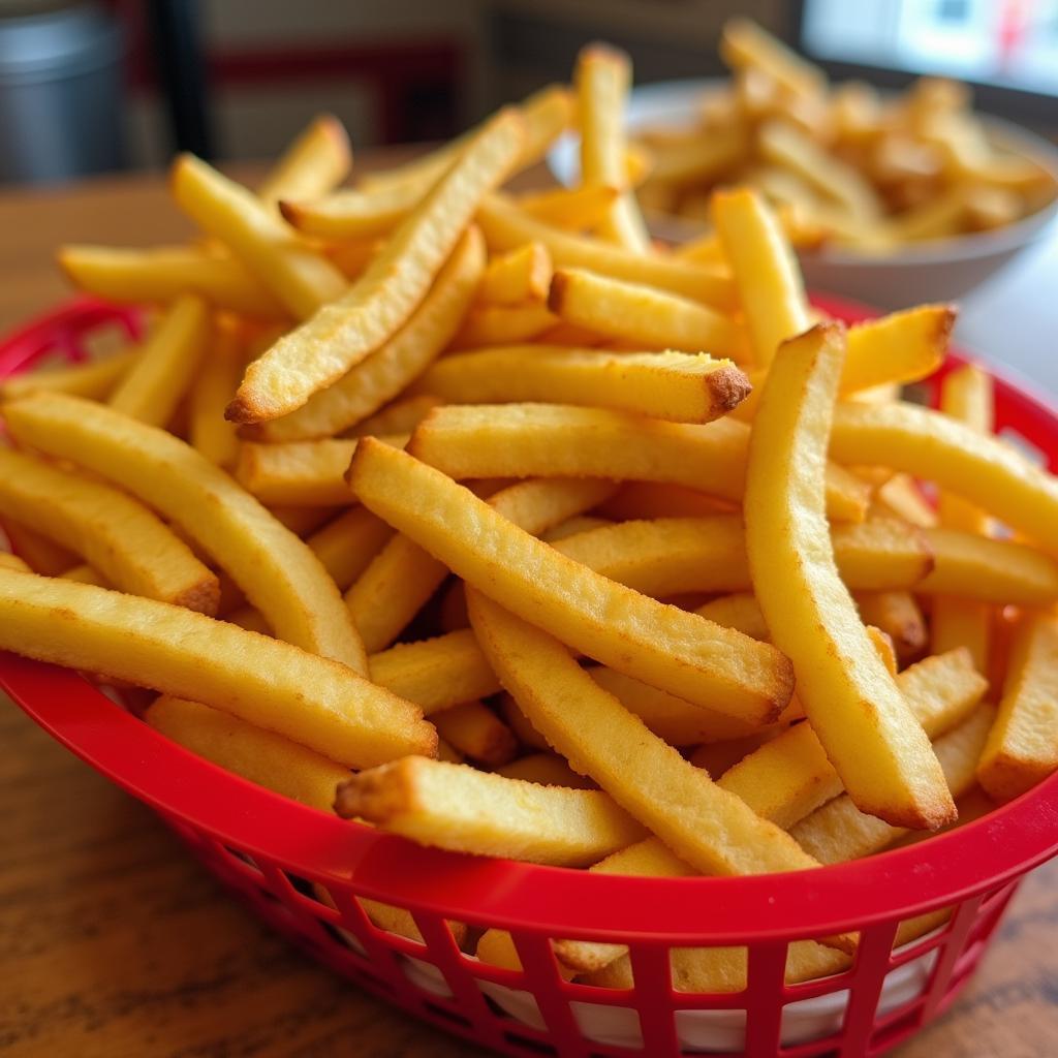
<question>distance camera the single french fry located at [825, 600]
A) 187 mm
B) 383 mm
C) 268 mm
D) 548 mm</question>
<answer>C</answer>
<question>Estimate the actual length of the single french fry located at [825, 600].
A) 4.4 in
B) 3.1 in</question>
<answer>B</answer>
